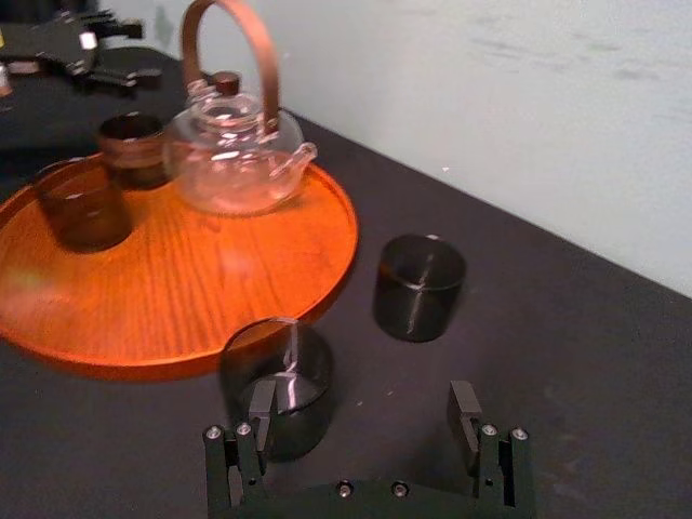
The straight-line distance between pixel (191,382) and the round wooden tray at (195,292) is 0.08 m.
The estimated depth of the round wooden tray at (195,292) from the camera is 0.35 m.
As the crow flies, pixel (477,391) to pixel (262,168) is 0.27 m.
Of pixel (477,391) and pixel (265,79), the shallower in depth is pixel (477,391).
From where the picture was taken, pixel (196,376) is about 0.29 m away.
